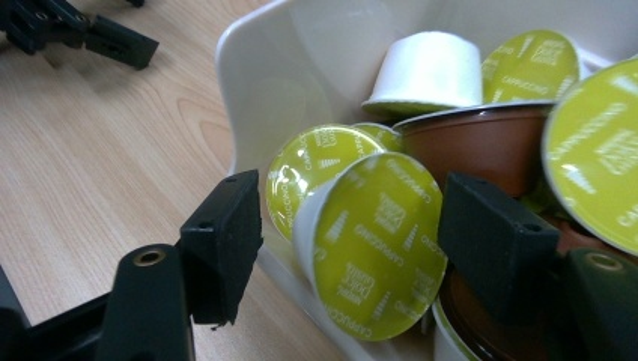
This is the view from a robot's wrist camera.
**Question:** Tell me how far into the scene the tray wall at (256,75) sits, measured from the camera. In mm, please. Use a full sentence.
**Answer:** The distance from the camera to the tray wall at (256,75) is 99 millimetres.

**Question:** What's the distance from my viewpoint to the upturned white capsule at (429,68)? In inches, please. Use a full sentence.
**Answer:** The upturned white capsule at (429,68) is at a depth of 4.9 inches.

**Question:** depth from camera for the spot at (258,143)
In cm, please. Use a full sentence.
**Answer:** The distance from the camera to the spot at (258,143) is 11.9 centimetres.

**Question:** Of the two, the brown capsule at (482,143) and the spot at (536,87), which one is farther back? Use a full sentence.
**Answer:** Depth comparison of the brown capsule at (482,143) and the spot at (536,87): the farther is the spot at (536,87).

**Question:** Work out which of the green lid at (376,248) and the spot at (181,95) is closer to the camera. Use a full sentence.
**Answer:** Of the green lid at (376,248) and the spot at (181,95), the camera is closer to the green lid at (376,248).

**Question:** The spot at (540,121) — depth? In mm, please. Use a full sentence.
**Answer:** Looking through the camera, the spot at (540,121) is about 92 millimetres away.

